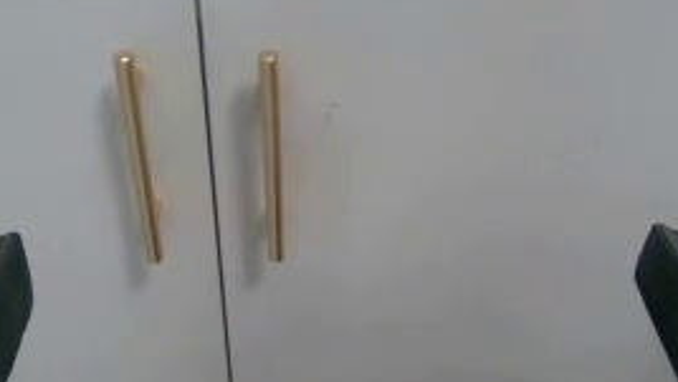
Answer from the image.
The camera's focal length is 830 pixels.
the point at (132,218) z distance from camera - 20.1 in.
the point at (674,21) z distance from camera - 18.3 in.
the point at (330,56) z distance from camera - 18.1 in.
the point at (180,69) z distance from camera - 17.9 in.
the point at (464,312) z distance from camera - 22.9 in.
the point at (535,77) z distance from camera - 18.8 in.
